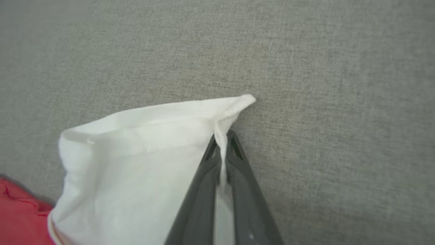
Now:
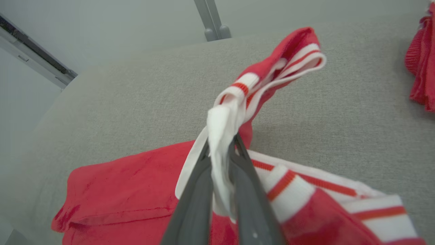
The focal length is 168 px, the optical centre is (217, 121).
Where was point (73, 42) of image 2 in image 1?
out of view
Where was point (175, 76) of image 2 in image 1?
[68, 80]
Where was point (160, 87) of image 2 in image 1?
[41, 110]
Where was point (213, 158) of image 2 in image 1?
moved
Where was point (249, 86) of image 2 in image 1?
moved
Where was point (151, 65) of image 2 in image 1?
[37, 31]
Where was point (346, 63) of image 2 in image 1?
out of view
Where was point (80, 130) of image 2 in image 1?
out of view
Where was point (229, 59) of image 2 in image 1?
[192, 47]
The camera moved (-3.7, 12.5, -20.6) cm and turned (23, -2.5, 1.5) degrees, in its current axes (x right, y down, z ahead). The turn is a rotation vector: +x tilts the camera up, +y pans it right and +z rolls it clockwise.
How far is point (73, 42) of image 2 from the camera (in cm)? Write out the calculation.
Same point in image 1: out of view, so can't triangulate
Depth by eye ≈ 87.8 cm
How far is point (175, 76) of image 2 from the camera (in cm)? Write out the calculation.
Same point in image 1: (68, 80)
Lens distortion: too large to triangulate
Depth by eye ≈ 35.9 cm
